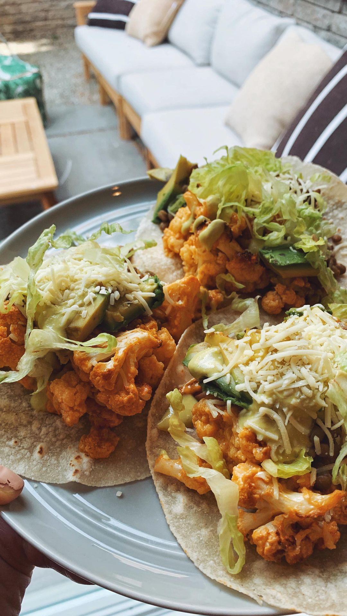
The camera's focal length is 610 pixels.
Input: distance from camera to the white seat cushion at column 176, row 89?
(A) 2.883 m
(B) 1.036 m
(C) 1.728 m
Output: (A)
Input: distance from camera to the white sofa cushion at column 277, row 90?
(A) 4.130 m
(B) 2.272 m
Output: (B)
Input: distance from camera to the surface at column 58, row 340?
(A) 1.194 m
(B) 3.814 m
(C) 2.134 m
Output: (A)
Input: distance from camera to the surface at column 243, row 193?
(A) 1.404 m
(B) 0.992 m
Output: (A)
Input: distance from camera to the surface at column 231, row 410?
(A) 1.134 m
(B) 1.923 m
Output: (A)
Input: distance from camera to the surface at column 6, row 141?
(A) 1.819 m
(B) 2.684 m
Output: (B)
